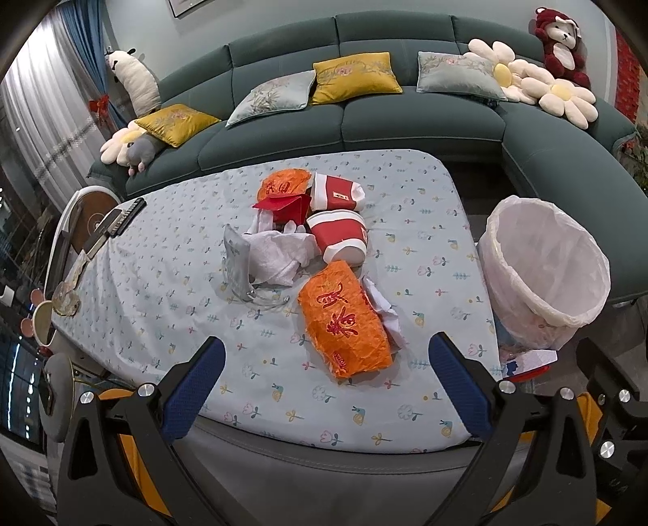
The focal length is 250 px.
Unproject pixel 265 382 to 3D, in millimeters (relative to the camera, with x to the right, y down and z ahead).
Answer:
(-72, 146, 273)

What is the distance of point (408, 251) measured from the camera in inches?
13.89

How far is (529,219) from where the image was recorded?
0.351 m

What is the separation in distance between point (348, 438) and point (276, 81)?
55.84 inches

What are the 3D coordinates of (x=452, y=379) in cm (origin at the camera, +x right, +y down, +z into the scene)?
(5.2, 4.8, 8.3)

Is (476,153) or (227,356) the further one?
(476,153)

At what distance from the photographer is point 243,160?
1011mm

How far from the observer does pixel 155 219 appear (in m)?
0.595

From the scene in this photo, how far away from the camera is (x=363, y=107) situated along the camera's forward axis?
89.2 centimetres

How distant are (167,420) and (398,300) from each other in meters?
0.291

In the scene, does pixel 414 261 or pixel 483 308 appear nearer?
pixel 483 308

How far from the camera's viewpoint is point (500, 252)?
27.9cm

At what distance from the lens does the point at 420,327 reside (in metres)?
0.278

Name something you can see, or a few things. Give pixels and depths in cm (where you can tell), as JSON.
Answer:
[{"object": "teal sofa", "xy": [344, 121], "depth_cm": 89.1}, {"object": "crumpled orange bag", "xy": [344, 320], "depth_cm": 26.2}, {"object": "clear plastic wrapper", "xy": [238, 267]}, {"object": "white-lined trash bin", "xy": [546, 274]}, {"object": "remote", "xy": [128, 216], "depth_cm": 65.3}, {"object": "pale flowered cloth", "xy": [162, 283], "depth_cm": 41.9}]

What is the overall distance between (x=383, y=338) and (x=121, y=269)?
25.16 inches

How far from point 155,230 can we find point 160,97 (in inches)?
67.94

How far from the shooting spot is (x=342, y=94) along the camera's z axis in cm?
95.7
